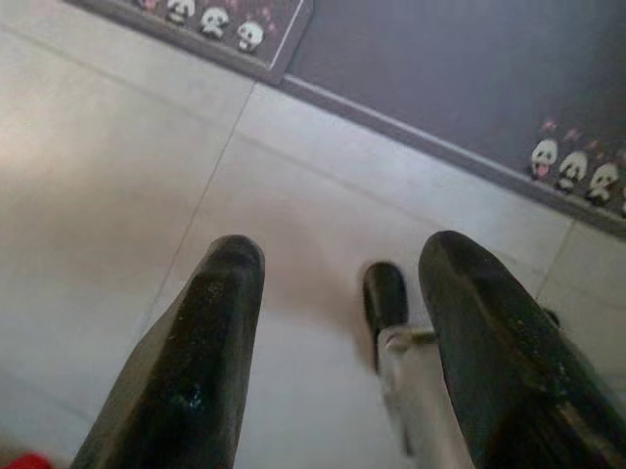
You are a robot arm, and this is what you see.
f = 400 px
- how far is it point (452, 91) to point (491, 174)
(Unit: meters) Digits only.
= 0.147
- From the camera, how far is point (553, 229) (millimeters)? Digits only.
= 629
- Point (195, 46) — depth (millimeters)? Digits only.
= 649
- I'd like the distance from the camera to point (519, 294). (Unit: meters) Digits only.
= 0.071
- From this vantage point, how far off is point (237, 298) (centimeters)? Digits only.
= 7.1
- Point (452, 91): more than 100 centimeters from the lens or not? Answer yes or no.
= no
